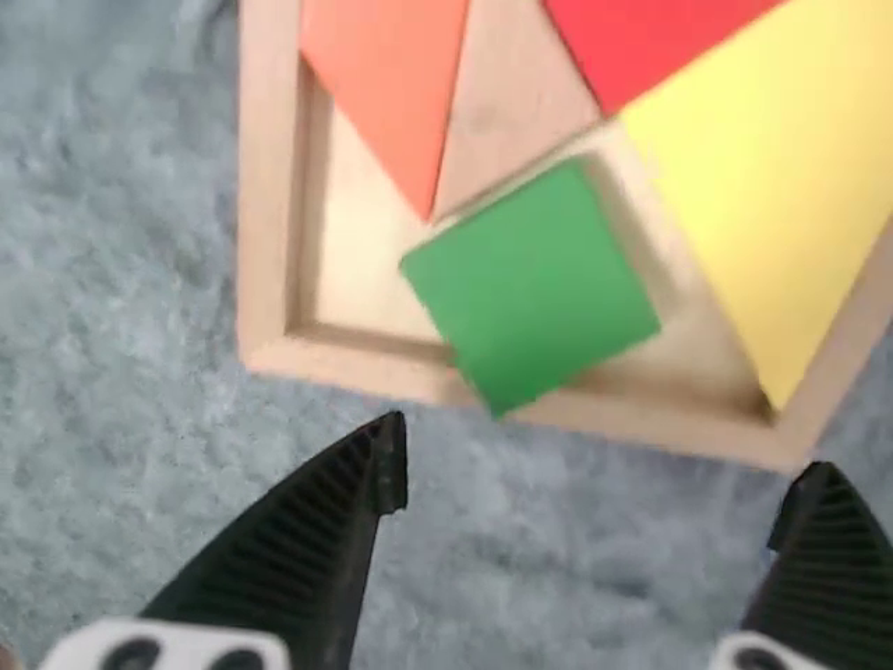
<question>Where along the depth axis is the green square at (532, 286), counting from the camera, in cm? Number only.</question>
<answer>12.0</answer>
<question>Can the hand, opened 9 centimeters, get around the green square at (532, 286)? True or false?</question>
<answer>true</answer>
